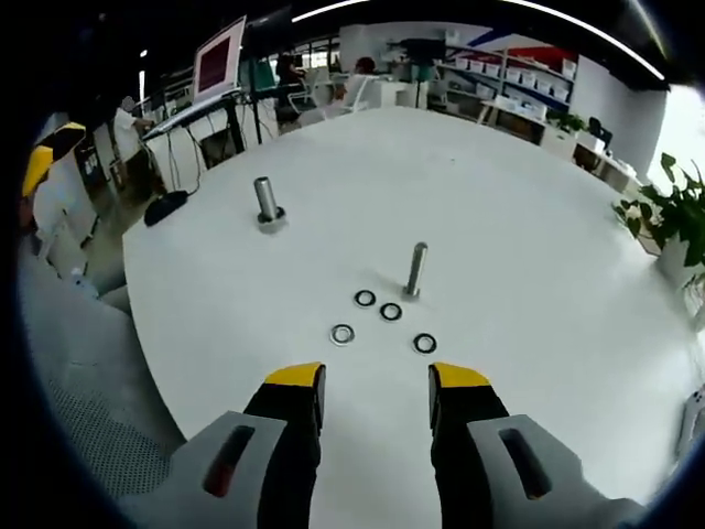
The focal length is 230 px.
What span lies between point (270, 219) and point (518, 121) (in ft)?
16.007

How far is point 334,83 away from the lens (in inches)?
112.37

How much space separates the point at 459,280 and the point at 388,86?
345.6cm

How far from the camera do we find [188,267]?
22.2 cm

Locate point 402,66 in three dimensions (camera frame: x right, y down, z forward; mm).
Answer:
(603, -3538, 3074)

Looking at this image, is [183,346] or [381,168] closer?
[183,346]

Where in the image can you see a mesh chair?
(78,364)

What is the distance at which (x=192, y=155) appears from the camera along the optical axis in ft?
4.091

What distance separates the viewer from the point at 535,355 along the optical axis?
15.2cm

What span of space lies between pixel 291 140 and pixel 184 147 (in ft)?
4.710

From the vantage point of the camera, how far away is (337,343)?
0.170 metres

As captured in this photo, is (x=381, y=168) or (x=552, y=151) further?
(x=552, y=151)

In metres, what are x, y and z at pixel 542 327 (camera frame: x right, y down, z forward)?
(0.165, 0.063, 0.170)

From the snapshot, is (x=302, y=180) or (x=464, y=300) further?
(x=302, y=180)

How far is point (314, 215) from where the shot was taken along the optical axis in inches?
11.13

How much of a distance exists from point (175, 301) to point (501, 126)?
16.531 feet

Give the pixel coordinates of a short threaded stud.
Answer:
[416,270]

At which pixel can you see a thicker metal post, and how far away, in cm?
(266, 203), 24.1 cm

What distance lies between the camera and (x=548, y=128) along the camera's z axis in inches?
63.37

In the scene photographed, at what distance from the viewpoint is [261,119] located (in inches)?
64.36

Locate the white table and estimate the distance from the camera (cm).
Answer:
(530, 211), 30.6 cm
